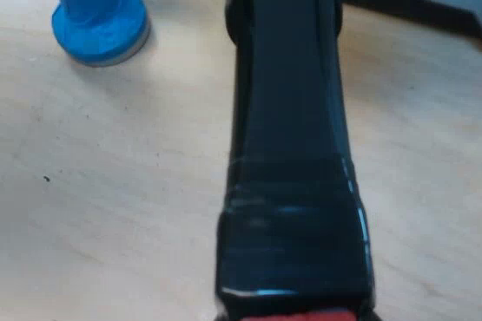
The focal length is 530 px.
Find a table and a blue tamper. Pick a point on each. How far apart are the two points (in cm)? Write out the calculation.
Table: pixel (113, 226), depth ≈ 25.6 cm
Blue tamper: pixel (100, 30), depth ≈ 27.6 cm
Offset across the image ≈ 10.2 cm
Depth offset = 27.6 - 25.6 = 2.0 cm
Total distance = sqrt(offset across the image^2 + depth offset^2) = sqrt(10.2^2 + 2.0^2) = 10.4 cm
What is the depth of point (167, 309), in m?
0.238
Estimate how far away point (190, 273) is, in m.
0.244
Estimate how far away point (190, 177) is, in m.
0.264
